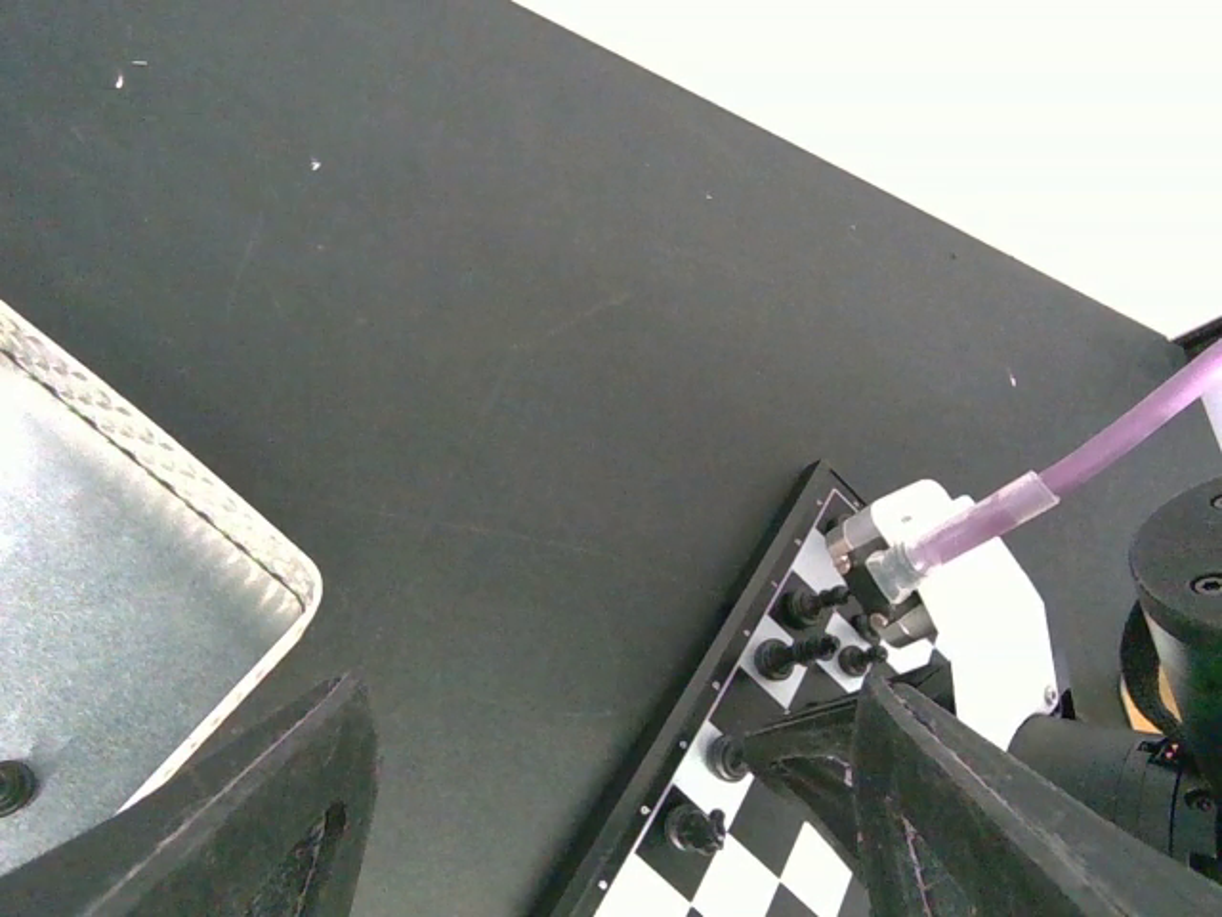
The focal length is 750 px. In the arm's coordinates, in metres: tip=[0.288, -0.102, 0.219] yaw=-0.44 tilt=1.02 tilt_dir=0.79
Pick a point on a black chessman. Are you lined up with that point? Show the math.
Black chessman: pixel (778, 658)
Where the gripper would land if it went straight down: (334, 805)
Error right in the image ≈ 0.179 m
Error up in the image ≈ 0.066 m
Image right, in the arm's axes = (cos(yaw), sin(yaw)) = (cos(-0.44), sin(-0.44)) = (0.905, -0.426)
Image up, in the arm's axes = (-sin(yaw), cos(yaw)) = (0.426, 0.905)
Move = error right × image right + error up × image up = 0.179 × (0.905, -0.426) + 0.066 × (0.426, 0.905) = (0.190, -0.017) m
New position = tip + move = (0.288, -0.102) + (0.190, -0.017) = (0.478, -0.119) m
Length of the move = √(0.190² + (-0.017)²) = 0.191 m
Lined up (within 0.02 m)? 0.191 ≥ 0.02, so no
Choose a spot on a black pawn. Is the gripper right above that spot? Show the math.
Black pawn: pixel (697, 831)
Where the gripper would land if it went straight down: (334, 805)
Error right in the image ≈ 0.136 m
Error up in the image ≈ -0.005 m
Image right, in the arm's axes = (cos(yaw), sin(yaw)) = (cos(-0.44), sin(-0.44)) = (0.905, -0.426)
Image up, in the arm's axes = (-sin(yaw), cos(yaw)) = (0.426, 0.905)
Move = error right × image right + error up × image up = 0.136 × (0.905, -0.426) + (-0.005) × (0.426, 0.905) = (0.121, -0.062) m
New position = tip + move = (0.288, -0.102) + (0.121, -0.062) = (0.409, -0.164) m
Length of the move = √(0.121² + (-0.062)²) = 0.136 m
Lined up (within 0.02 m)? 0.136 ≥ 0.02, so no
